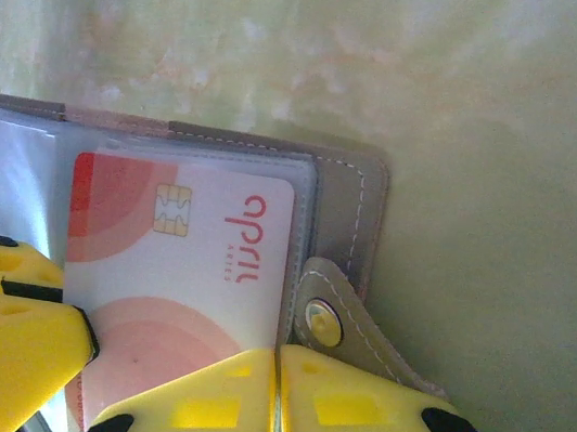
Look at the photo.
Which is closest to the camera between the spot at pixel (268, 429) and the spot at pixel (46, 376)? The spot at pixel (268, 429).
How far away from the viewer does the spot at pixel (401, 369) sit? 7.6 cm.
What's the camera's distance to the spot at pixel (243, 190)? 9.5 cm.
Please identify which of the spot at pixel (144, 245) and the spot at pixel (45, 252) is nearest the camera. The spot at pixel (144, 245).
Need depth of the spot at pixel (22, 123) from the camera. 12.0 cm.
